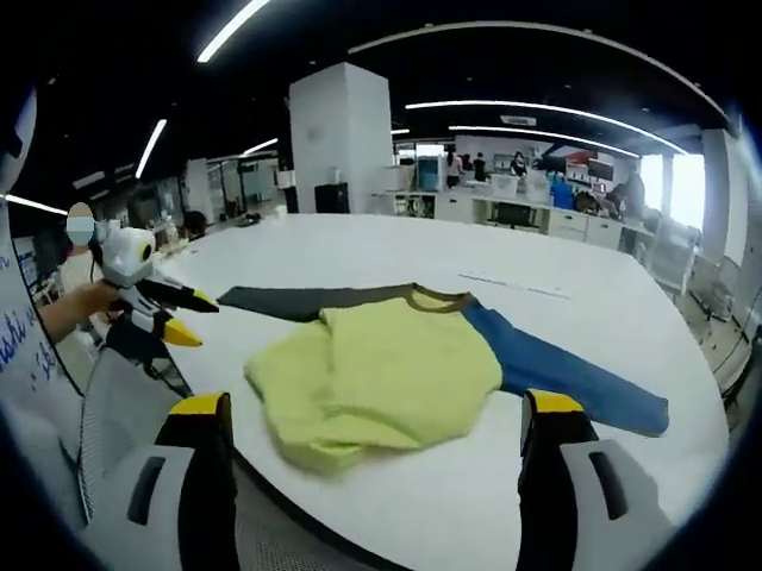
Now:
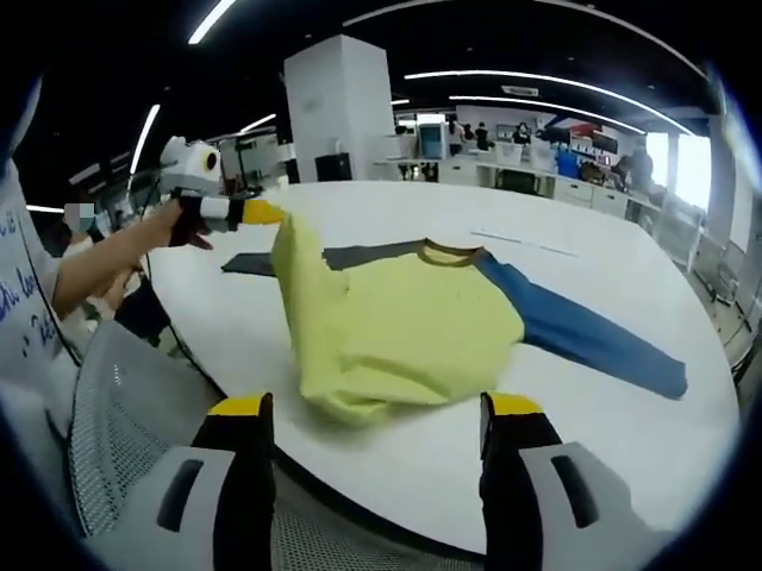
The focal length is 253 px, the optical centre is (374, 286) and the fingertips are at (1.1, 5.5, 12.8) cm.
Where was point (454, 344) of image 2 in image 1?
[431, 393]
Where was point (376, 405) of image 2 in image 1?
[354, 449]
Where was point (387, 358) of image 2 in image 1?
[367, 406]
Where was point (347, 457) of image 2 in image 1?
[324, 494]
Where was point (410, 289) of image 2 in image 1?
[394, 335]
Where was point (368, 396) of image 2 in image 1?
[347, 441]
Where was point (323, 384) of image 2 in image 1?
[306, 430]
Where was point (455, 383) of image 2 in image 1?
[428, 430]
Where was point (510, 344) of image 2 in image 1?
[487, 392]
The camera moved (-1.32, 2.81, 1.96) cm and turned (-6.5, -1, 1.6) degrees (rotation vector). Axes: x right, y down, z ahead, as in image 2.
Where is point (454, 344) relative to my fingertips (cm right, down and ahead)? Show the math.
Match in image 1: (431, 393)
Lens distortion: small
Corrected for the turn = (431, 393) rotated by (6.5, 1, -1.6) degrees = (436, 359)
Parallax in x = 436 - 454 = -18 px
Pixels from centre = 436 - 374 = 62 px
Depth = (focal length × move right - pixels from centre × move ahead) / parallax = (253 × (-1.32) - 62 × 1.96) / (-18) = (-333.96 - 121.52) / (-18) = -455.48 / (-18) = 25.3 cm
Right of the camera ≈ 8.4 cm
Down from the camera ≈ 6.1 cm
Offset = (right, down, depth) - fingertips = (8.4, 6.1, 25.3) - (1.1, 5.5, 12.8) = (7.3, 0.6, 12.5) cm
Between the fingers? no
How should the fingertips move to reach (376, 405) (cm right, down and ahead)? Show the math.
Match in image 1: (354, 449)
Lens distortion: too large to triangulate
Depth ≈ 20.4 cm
Right of the camera ≈ 0.2 cm
Down from the camera ≈ 10.4 cm
Offset = (right, down, depth) - fingertips = (0.2, 10.4, 20.4) - (1.1, 5.5, 12.8) = (-0.9, 4.9, 7.6) cm
Between the fingers? no
